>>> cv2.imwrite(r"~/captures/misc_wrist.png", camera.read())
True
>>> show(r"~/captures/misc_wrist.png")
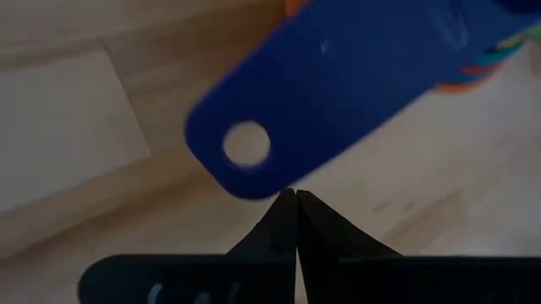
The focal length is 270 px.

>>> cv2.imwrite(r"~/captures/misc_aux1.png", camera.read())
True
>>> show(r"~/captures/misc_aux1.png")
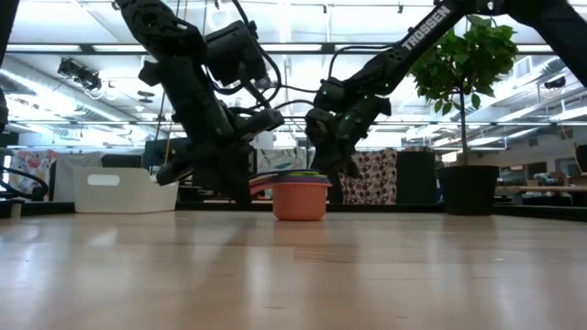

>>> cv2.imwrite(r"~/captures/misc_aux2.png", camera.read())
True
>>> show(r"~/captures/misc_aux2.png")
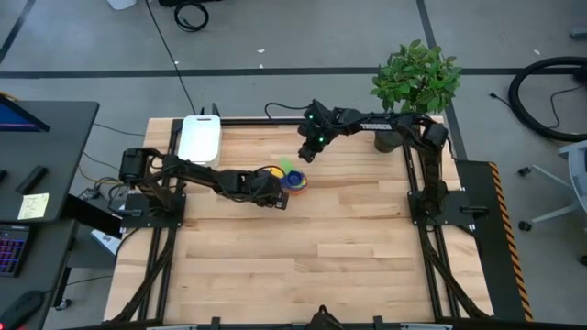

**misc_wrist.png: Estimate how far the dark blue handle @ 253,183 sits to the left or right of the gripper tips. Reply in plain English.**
The lateral shift required before the jaws line up with the dark blue handle @ 253,183 is 15 mm left.

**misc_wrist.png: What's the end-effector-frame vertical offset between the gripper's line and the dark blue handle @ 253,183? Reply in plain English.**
In the wrist view, the vertical jog that puts the tool tip in line with the dark blue handle @ 253,183 is 25 mm up.

